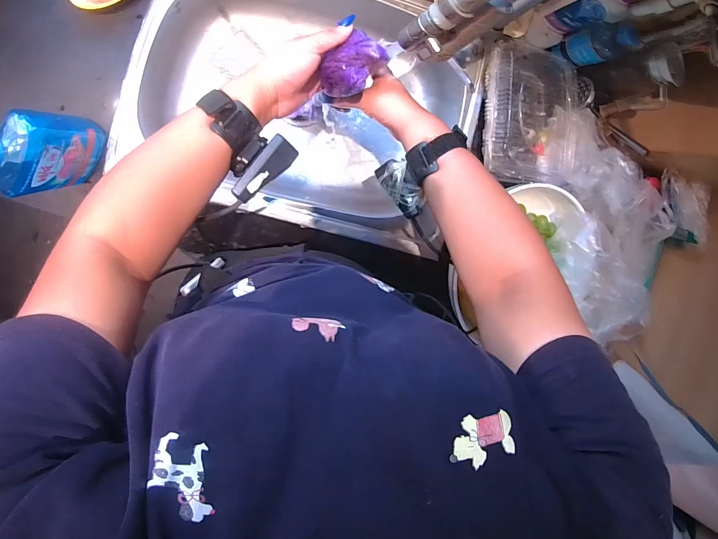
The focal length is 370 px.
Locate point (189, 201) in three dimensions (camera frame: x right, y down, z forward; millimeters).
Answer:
(-137, -53, 275)

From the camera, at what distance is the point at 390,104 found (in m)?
0.374

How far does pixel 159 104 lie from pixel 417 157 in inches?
19.20

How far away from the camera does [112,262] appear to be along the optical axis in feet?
0.725

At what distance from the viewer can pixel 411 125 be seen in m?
0.370

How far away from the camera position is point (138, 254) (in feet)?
0.793

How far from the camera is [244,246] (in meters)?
0.575

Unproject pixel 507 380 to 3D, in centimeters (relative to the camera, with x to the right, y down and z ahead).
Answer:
(9.9, 7.5, 22.5)

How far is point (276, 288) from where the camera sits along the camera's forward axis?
0.316 meters

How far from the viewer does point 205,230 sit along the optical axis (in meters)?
0.579

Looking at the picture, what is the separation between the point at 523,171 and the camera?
0.560 metres

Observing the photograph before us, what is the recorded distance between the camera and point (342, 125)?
681 mm

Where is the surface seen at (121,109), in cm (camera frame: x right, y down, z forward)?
(-38.6, -25.4, 47.0)

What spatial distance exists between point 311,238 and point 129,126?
0.359 metres

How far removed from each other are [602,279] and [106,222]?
0.692 m

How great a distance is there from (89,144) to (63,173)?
0.069 meters

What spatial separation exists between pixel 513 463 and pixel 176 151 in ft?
0.999

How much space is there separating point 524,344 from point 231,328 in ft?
0.694
